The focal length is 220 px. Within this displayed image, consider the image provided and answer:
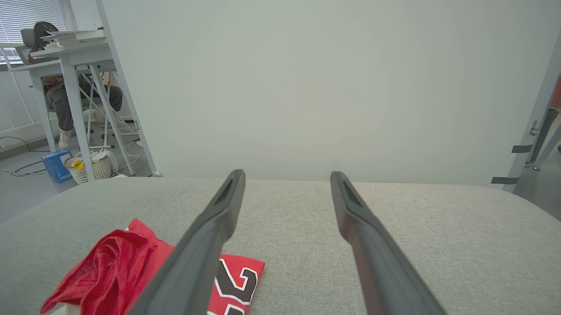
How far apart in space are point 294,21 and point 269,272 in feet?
1.722

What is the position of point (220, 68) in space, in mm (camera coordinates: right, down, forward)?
(-160, -243, 591)

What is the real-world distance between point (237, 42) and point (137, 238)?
1.657ft

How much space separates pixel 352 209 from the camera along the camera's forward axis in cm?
8.2

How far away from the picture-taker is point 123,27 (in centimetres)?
61.8

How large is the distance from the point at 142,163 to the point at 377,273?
1.652 metres

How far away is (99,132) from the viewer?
6.686 feet

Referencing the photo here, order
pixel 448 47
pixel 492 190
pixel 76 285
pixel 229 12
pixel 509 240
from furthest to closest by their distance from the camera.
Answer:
pixel 229 12 > pixel 448 47 > pixel 492 190 > pixel 509 240 > pixel 76 285

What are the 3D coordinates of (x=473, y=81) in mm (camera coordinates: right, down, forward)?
(444, -172, 474)

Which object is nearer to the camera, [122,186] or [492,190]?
[492,190]

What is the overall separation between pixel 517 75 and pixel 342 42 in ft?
1.303

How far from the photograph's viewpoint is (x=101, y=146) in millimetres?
1858

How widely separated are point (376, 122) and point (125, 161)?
1.370m

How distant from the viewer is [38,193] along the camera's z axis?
3.754 feet

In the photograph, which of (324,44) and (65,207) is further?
(324,44)

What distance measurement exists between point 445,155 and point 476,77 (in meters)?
0.192

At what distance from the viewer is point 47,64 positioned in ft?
3.365

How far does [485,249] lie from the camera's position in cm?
25.6

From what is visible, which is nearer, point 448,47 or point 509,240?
point 509,240

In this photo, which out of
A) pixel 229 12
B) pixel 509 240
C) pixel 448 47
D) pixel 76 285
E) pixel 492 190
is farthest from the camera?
pixel 229 12

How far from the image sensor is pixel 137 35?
24.28 inches

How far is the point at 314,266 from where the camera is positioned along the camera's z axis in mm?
251

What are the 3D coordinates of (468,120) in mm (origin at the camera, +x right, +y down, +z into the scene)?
(458, -87, 505)
